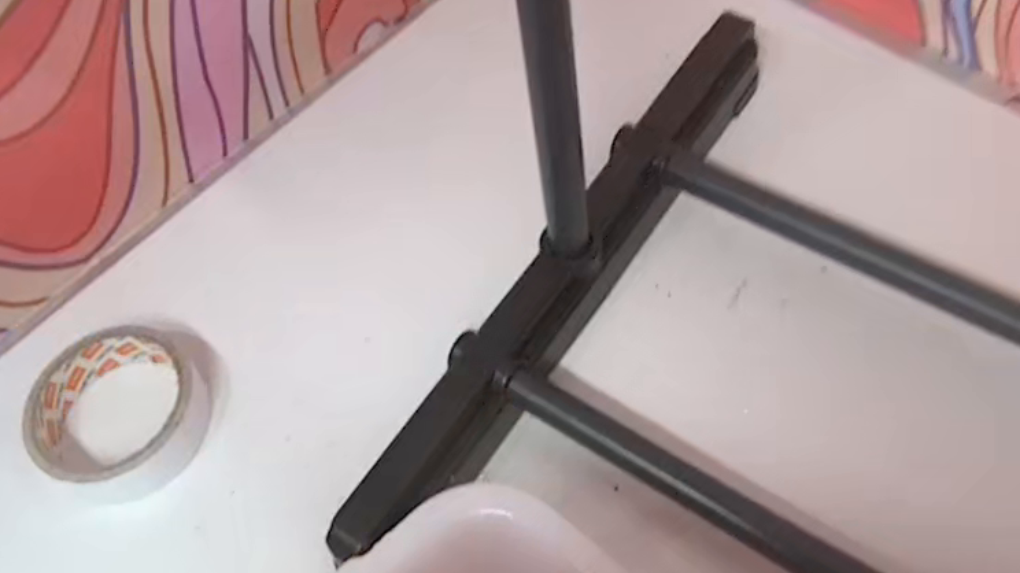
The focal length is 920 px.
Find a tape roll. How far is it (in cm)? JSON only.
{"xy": [111, 446], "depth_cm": 50.4}
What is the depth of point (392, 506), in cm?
44.1
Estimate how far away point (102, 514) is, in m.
0.486
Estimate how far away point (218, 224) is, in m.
0.579
